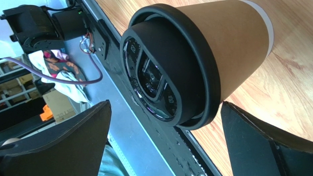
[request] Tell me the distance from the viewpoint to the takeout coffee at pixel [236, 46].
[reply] about 13.3 centimeters
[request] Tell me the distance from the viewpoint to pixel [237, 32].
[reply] about 13.7 centimeters
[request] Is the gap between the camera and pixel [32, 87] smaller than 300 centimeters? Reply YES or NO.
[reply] NO
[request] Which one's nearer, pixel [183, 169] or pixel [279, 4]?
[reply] pixel [279, 4]
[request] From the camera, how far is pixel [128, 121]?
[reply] about 57.4 centimeters
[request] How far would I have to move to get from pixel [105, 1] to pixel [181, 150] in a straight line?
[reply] about 30.5 centimeters
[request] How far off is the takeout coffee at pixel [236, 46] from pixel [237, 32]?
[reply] about 1.1 centimeters
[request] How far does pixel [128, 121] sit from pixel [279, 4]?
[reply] about 47.7 centimeters
